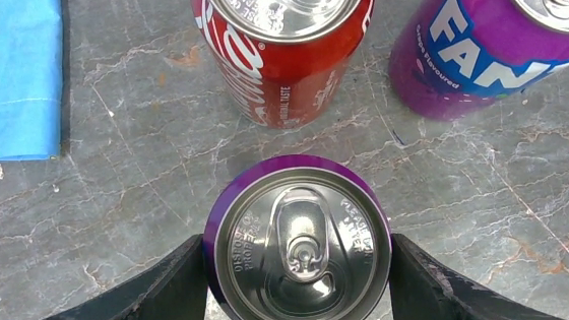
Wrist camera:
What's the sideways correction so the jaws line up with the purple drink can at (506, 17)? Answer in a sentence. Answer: The sideways correction needed to align the end effector with the purple drink can at (506, 17) is 2.8 inches right.
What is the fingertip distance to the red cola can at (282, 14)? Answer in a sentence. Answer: Distance from the claw tips to the red cola can at (282, 14) is estimated at 3.1 inches.
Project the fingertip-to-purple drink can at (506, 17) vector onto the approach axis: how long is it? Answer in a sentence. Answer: Moving straight along its axis, the tool tip reaches the level of the purple drink can at (506, 17) after 2.0 inches.
